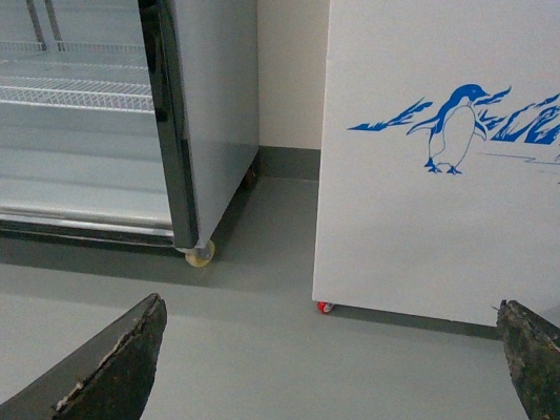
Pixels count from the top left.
1. How far does the camera sit from the small red castor at <325, 307> (m)? Roughly is fine. Digits only.
0.80
2. The point at <500, 236> — depth (m)? Roughly is fine. Digits only.
0.60
3. I'm trying to figure out if the point at <451, 2> or the point at <178, 23> is closer to the camera. Which?
point at <451, 2>
4. Check which of the point at <345, 270> and the point at <96, 347> is farther from the camera.
point at <345, 270>
5. how far between the small red castor at <325, 307> and the point at <491, 181>
I need it in m. Roughly is fine. Digits only.
0.38
6. What is the depth value of the point at <372, 0> (m)? Roughly is fine. Digits only.
0.50
7. quick q: the point at <491, 181> under 1 m from the cam?
yes
